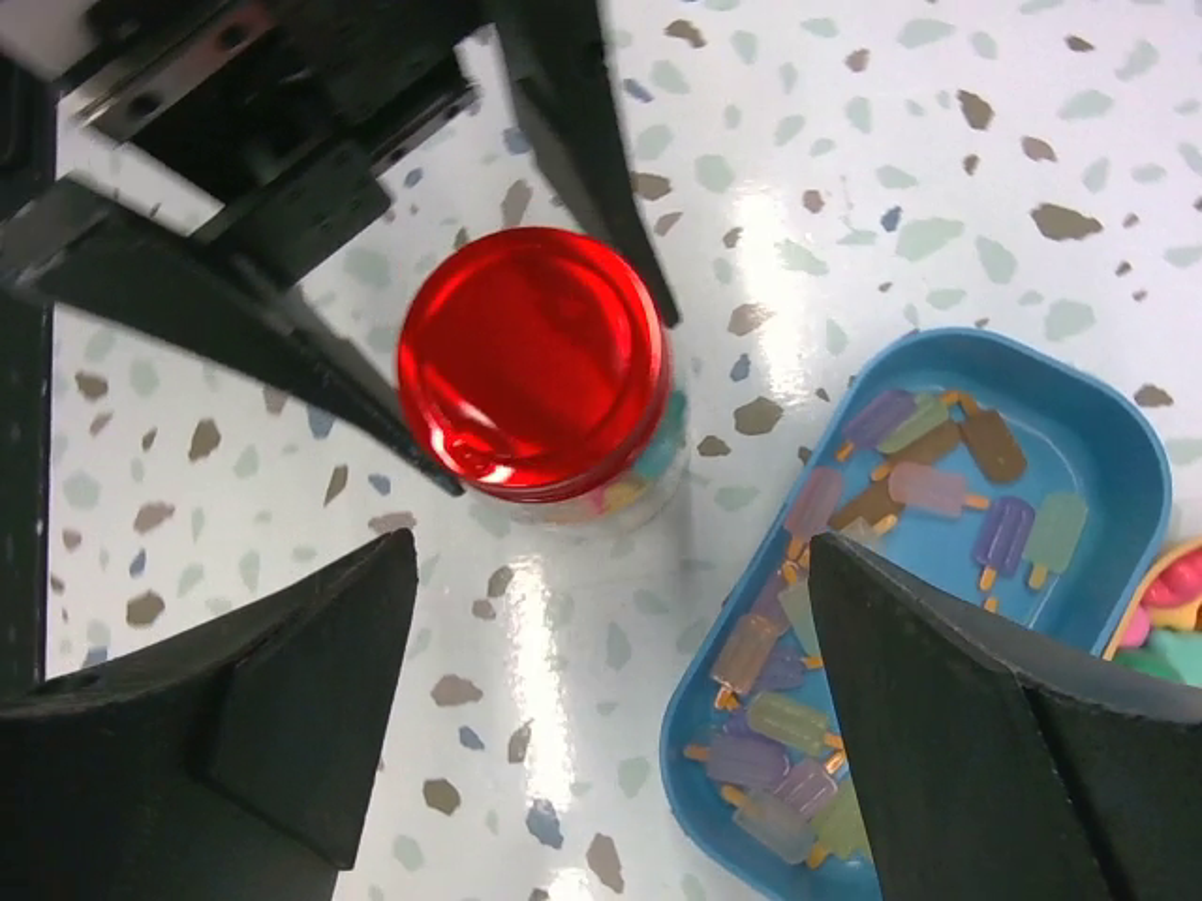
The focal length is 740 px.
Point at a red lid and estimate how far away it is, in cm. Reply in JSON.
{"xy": [532, 355], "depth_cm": 16.5}
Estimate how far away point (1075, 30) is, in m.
0.29
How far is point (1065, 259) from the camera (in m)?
0.28
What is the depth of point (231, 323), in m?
0.16
